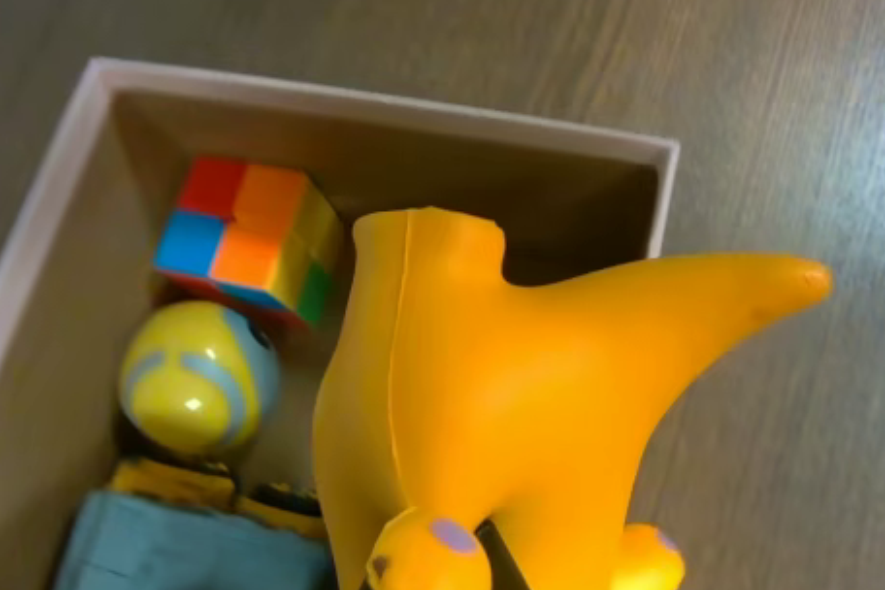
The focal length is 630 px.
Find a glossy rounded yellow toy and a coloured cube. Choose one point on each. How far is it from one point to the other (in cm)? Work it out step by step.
Glossy rounded yellow toy: pixel (200, 367), depth ~ 22.0 cm
Coloured cube: pixel (247, 251), depth ~ 23.4 cm
Gap across the image ~ 4.4 cm
Depth gap = 23.4 - 22.0 = 1.4 cm
Straight-line distance = sqrt(gap across the image**2 + depth gap**2) = sqrt(4.4**2 + 1.4**2) = 4.6 cm
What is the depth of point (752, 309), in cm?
12.5
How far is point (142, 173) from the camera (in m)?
0.230
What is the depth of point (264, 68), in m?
0.319
